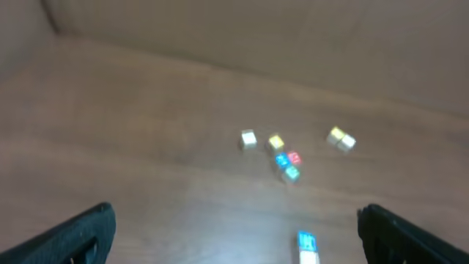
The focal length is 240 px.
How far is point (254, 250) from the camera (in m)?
0.457
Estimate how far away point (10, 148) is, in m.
0.493
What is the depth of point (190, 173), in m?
0.530
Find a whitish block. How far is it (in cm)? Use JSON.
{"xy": [248, 136], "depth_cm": 58.0}
